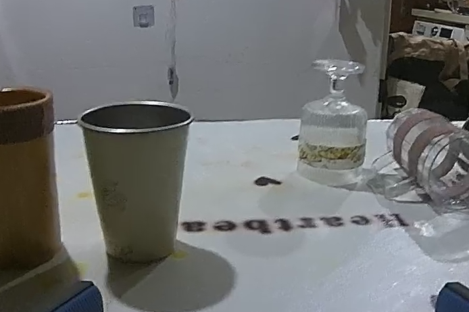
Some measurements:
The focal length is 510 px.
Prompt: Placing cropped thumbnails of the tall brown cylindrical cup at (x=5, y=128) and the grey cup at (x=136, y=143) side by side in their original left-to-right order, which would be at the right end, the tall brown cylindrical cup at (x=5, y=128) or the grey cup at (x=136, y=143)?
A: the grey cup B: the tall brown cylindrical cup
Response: A

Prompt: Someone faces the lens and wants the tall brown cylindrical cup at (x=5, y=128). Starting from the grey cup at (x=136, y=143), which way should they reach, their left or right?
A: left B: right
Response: B

